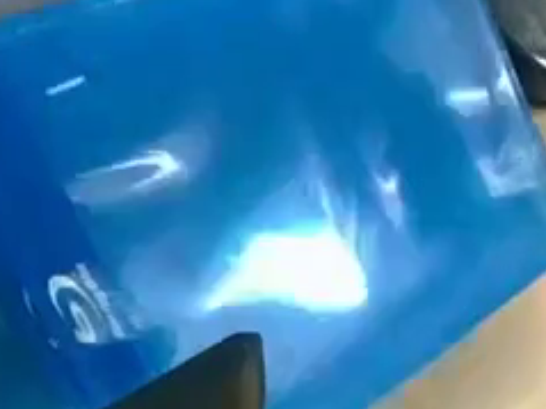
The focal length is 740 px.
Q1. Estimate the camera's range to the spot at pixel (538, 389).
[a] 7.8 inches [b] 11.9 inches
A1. b

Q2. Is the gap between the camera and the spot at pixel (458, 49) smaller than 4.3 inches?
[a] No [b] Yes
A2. a

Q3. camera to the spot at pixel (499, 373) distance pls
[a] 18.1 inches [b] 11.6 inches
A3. b

